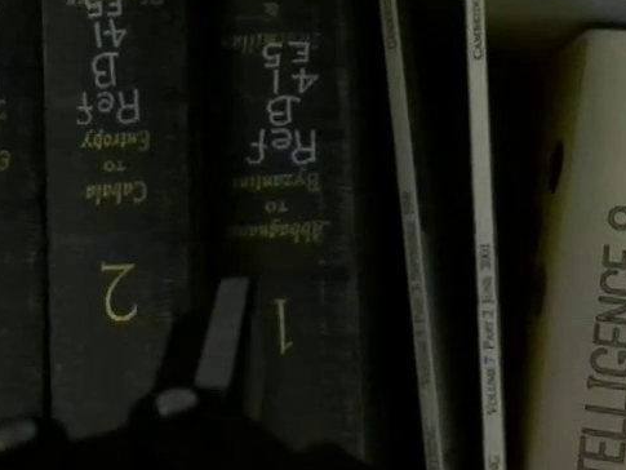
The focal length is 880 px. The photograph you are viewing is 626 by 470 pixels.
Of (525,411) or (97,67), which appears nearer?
(97,67)

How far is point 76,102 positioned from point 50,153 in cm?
1.7

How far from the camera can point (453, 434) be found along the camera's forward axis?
290mm

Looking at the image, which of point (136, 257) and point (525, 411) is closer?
point (136, 257)

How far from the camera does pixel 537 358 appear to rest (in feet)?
1.037

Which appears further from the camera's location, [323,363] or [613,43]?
[613,43]

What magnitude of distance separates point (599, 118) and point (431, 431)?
0.408 ft

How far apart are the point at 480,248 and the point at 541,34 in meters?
0.110

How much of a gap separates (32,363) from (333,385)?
8.8 centimetres

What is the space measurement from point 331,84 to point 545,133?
12.7 centimetres

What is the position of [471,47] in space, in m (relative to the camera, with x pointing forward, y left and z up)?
(0.280, -0.051, 0.060)

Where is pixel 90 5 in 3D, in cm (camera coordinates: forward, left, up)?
(25.9, 6.5, 6.8)

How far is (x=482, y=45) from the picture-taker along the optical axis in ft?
0.916

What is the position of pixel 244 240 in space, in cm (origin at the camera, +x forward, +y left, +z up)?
(26.3, 2.0, -0.2)

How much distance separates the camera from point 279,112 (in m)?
0.262

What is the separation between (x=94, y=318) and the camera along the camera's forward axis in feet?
0.841

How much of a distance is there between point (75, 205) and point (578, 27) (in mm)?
192

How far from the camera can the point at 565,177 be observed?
0.315m

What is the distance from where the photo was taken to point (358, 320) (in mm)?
257

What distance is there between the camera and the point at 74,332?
25.8 cm

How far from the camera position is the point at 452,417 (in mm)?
292
